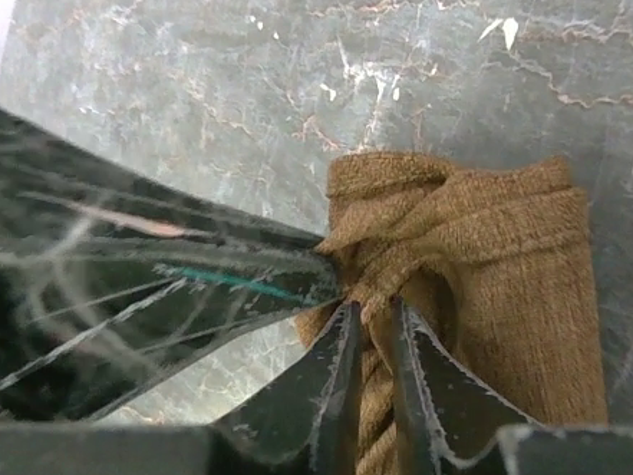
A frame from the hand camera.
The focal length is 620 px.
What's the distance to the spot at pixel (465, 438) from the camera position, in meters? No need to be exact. 0.07 m
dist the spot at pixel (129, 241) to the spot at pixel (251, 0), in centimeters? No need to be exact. 17 cm
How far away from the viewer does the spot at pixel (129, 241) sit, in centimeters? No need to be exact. 13 cm
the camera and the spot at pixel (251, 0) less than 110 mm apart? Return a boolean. false
